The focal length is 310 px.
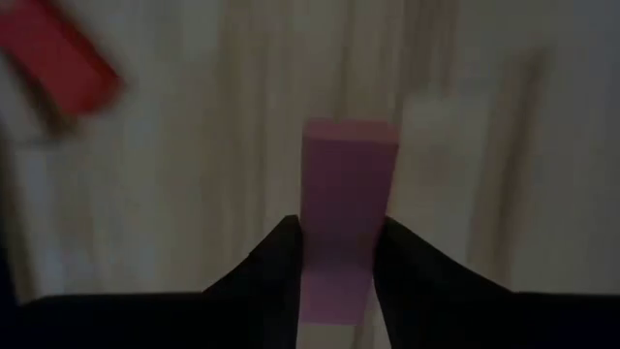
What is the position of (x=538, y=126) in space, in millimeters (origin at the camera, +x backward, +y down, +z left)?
(-150, -25, -109)

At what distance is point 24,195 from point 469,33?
0.909 feet

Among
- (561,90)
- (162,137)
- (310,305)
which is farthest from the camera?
(162,137)

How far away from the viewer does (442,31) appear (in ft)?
0.481

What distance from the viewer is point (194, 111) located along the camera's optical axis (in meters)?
0.173

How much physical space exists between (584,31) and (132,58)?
22.3 cm

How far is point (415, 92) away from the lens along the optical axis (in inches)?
6.08

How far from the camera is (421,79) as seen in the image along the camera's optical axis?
15.3 centimetres

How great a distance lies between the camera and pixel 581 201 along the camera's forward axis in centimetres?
15.5

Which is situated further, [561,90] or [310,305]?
[561,90]

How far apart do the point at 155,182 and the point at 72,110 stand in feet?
0.186

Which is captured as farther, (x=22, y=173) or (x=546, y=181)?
(x=22, y=173)

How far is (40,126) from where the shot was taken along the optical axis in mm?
173

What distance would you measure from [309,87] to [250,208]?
75mm

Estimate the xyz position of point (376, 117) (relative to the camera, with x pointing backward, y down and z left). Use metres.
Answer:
(-0.160, -0.030, -0.033)

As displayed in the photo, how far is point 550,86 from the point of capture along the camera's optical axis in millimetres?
146

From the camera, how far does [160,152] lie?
0.181m
